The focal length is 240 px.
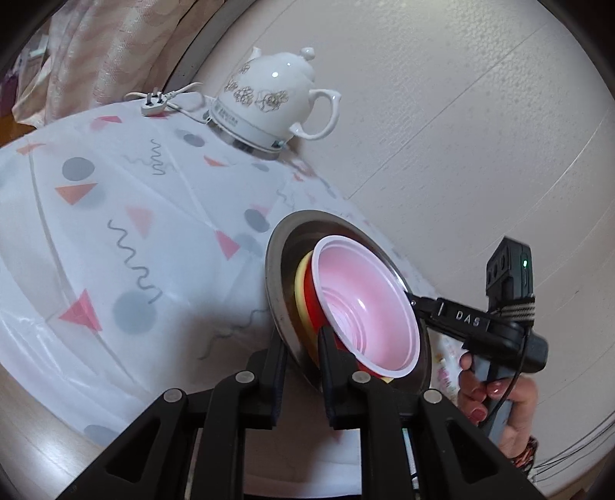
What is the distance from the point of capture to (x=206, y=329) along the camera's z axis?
0.131 meters

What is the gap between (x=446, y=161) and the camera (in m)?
0.421

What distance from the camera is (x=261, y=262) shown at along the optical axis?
0.664 feet

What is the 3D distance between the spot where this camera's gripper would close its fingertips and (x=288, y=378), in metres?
0.045

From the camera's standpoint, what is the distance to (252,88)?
0.251 m

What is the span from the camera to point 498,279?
0.558ft

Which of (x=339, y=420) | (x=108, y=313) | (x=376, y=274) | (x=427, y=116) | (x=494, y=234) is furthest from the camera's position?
(x=494, y=234)

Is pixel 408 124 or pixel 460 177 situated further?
pixel 460 177

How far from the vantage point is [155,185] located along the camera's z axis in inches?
6.47

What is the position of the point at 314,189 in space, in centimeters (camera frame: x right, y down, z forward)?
(2.3, -13.8, 40.2)

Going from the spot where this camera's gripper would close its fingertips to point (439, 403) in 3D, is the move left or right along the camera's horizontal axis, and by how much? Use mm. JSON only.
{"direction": "right", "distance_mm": 45}

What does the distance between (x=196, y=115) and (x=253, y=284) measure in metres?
0.302

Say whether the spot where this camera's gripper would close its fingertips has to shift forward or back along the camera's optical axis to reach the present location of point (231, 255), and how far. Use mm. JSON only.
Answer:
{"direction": "forward", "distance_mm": 52}

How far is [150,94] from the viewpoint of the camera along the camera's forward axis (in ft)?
0.642

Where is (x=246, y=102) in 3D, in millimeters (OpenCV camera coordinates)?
(-77, -230, 263)

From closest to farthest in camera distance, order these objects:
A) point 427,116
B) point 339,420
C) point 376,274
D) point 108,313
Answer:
1. point 339,420
2. point 108,313
3. point 376,274
4. point 427,116

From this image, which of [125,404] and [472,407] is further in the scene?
[472,407]

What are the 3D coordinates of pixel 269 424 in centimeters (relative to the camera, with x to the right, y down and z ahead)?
(-1.0, 5.0, 6.3)

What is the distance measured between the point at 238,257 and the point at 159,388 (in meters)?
0.120

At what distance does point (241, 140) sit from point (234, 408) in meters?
0.342

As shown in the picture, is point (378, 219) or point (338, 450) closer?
point (338, 450)

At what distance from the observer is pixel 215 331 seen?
13.4 cm

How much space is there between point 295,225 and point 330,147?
369 mm

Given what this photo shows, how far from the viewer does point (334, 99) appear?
0.275 metres

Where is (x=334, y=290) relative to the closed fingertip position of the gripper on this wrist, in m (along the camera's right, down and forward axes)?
(0.027, -0.016, 0.058)

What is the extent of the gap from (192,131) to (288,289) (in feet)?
0.879

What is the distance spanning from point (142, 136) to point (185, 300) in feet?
0.655
